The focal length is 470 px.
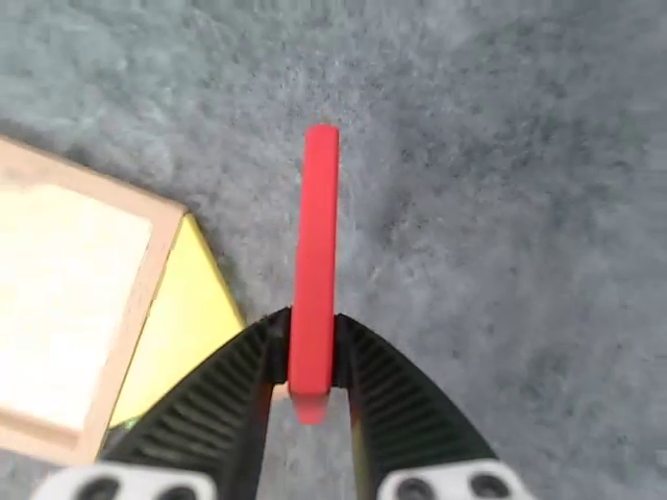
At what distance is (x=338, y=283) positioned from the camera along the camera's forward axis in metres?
0.199

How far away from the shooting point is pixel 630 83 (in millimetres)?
187

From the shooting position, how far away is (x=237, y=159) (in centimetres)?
18.7

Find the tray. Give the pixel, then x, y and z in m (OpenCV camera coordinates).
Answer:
[73,311], at (-0.110, 0.025, 0.192)

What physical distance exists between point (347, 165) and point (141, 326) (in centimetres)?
10.8

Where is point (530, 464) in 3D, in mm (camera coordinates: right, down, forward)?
(86, 99, 218)

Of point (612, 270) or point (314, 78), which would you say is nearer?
point (314, 78)

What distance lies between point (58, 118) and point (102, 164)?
2.3cm

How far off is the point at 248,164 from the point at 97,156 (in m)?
0.058

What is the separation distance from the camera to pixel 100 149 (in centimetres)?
18.3

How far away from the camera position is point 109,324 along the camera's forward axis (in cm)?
19.4

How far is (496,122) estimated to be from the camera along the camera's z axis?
0.188 metres

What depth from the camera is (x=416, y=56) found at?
0.181 metres

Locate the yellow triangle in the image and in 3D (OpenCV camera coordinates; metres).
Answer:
(176, 323), at (-0.067, 0.029, 0.190)

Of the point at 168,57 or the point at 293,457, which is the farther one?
the point at 293,457

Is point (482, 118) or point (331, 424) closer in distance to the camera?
point (482, 118)

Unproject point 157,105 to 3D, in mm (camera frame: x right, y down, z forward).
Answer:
(-71, -55, 181)

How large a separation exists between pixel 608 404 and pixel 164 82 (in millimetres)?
233

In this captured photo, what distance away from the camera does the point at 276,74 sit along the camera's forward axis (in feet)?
0.593
